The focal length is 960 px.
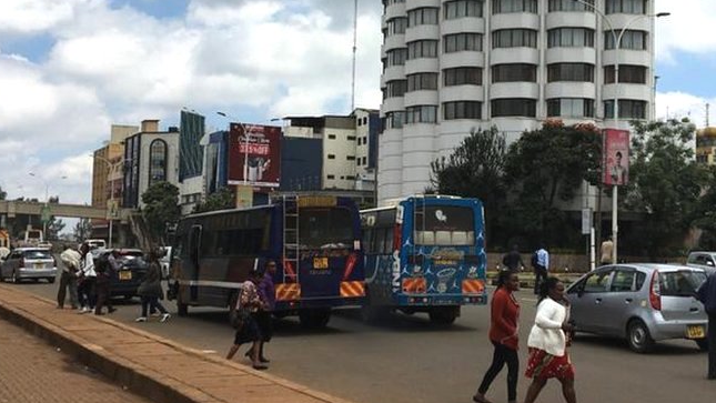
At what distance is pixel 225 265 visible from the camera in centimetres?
2141

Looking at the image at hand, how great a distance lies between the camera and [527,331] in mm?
19322

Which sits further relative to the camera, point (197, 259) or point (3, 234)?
point (3, 234)

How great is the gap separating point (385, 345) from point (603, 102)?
64.4 m

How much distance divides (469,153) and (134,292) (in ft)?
161

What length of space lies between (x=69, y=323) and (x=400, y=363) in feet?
23.5

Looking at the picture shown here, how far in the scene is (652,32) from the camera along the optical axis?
77.1 meters

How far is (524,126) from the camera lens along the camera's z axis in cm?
7767

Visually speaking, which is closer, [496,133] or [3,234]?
[3,234]

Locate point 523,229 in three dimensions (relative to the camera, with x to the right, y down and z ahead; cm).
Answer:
(1220, 205, 7013)

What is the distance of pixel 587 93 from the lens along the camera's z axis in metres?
77.3

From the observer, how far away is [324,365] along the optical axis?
14543mm

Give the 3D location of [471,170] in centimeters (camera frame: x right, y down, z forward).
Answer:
(874, -240, 7348)

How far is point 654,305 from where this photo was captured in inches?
614

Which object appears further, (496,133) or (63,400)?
(496,133)

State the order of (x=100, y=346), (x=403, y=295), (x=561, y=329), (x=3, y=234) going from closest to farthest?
1. (x=561, y=329)
2. (x=100, y=346)
3. (x=403, y=295)
4. (x=3, y=234)

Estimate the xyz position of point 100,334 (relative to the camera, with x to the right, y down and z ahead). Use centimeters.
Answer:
(-427, 221, 1624)

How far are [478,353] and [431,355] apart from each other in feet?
2.83

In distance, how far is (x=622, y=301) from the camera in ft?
53.1

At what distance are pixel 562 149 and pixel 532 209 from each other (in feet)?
16.4

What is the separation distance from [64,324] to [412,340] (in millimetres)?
6474

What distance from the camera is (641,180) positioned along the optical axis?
5983 centimetres

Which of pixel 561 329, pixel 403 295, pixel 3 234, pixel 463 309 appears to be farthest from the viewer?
pixel 3 234
